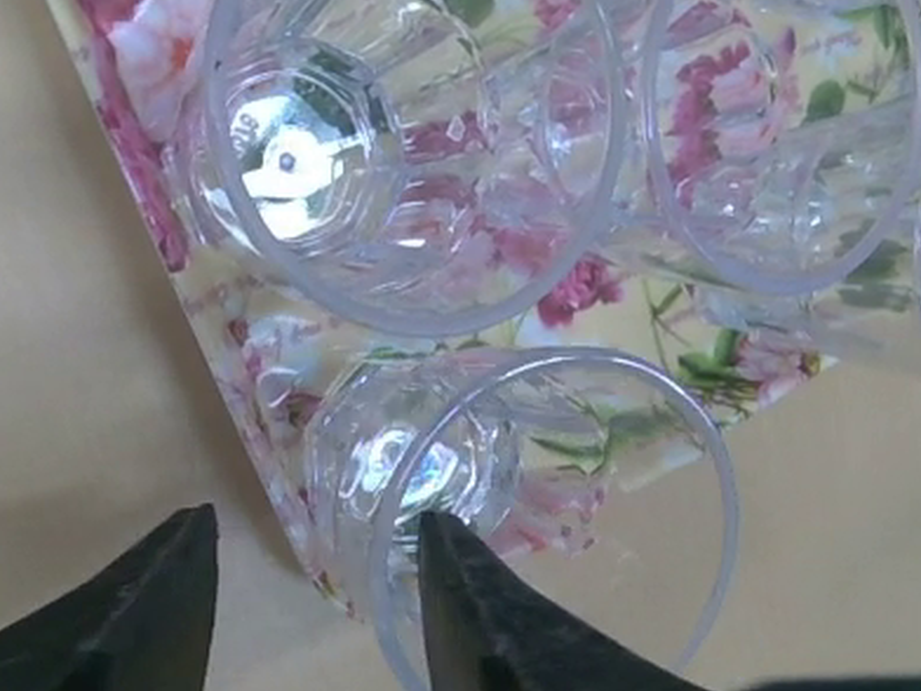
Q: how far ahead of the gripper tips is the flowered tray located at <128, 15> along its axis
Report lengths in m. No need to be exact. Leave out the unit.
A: 0.09
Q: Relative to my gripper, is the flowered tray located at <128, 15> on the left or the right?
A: left
